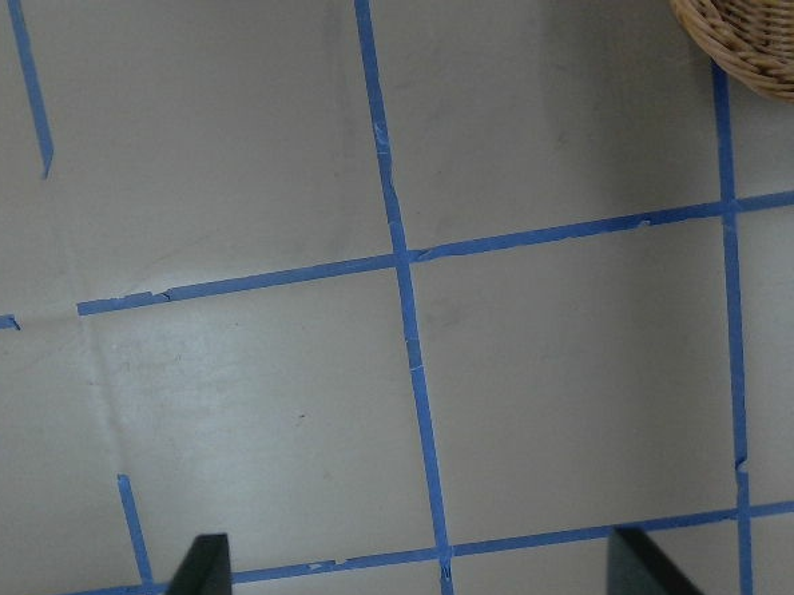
(1) Determine if the end effector, advanced 34 centimetres along its pointing direction, would still be short of the basket near [750, 56]. Write 1 for yes and 0 for no.
Solution: 0
(2) what's the side-to-side gap from the fingers to the basket near [750, 56]
Round it. Say it as you would aloud.
Solution: Right: twenty-one centimetres
